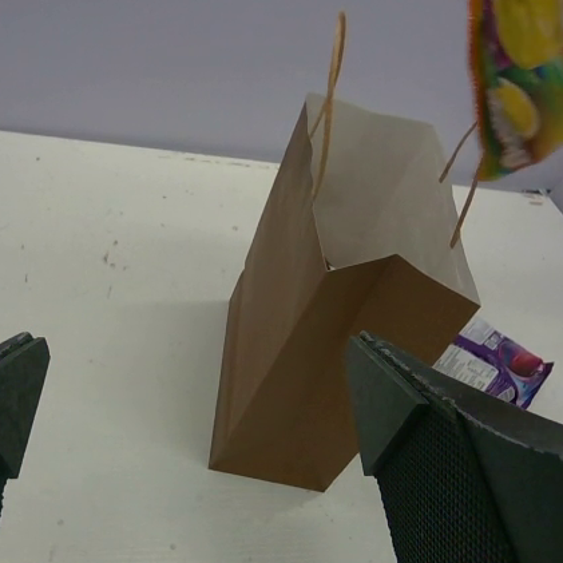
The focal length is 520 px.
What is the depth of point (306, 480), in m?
0.469
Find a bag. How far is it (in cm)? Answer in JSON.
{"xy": [353, 257], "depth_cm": 29.9}
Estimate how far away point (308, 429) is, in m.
0.409
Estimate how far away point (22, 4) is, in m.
0.608
